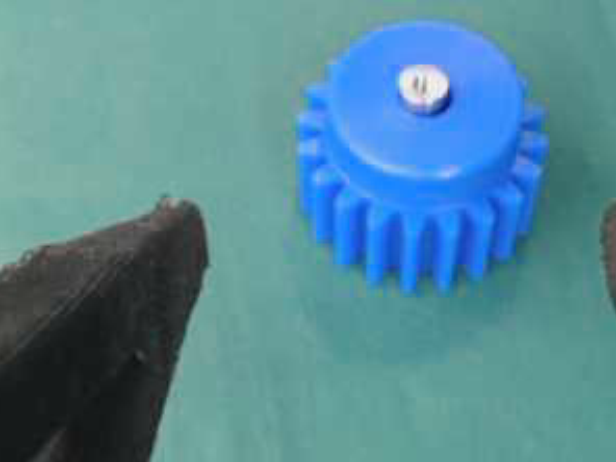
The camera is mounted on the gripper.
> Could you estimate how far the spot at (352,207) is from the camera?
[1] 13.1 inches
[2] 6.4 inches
1
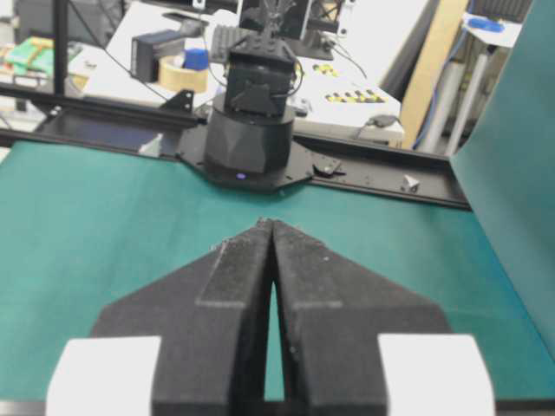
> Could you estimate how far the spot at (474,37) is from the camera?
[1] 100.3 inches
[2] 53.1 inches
1
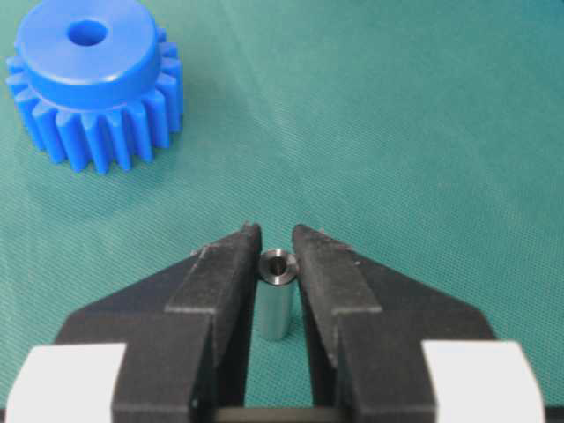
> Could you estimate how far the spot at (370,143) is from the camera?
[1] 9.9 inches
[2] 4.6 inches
1
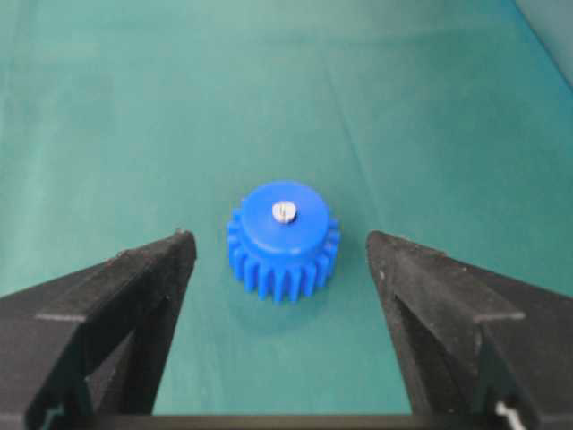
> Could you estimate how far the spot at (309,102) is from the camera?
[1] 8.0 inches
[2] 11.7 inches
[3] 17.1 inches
3
